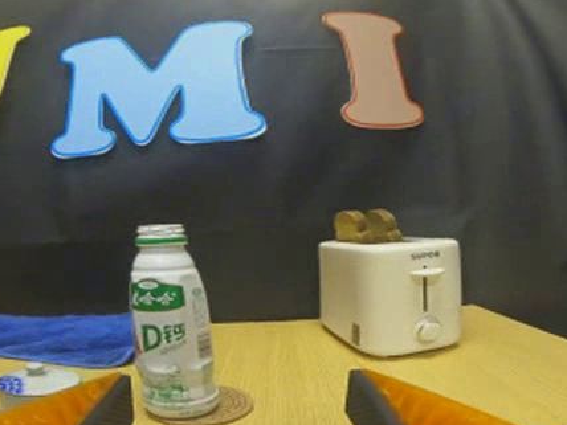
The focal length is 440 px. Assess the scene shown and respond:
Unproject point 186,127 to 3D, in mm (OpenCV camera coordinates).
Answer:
(-152, -159, 682)

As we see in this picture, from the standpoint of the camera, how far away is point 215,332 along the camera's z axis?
588 mm

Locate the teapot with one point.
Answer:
[23, 385]

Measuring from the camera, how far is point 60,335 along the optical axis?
0.471m

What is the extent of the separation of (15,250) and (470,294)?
79.5 centimetres

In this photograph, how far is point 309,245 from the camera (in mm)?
683

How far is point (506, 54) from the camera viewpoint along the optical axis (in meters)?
0.692

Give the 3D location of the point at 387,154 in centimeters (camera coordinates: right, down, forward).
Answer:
(17.3, -11.1, 69.8)

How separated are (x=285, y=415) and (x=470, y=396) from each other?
158 mm

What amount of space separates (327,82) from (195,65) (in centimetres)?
22.3

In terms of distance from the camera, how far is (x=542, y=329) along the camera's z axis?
0.637 meters

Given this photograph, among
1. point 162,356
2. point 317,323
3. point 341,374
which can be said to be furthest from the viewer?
point 317,323

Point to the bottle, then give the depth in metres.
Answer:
(171, 325), 0.286 metres

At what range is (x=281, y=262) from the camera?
67.9 centimetres

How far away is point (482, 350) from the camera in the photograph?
0.438 m

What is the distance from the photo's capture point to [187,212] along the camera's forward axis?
0.675m

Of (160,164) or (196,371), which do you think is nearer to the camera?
(196,371)

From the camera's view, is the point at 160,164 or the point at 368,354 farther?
the point at 160,164

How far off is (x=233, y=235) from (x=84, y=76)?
42.0 cm
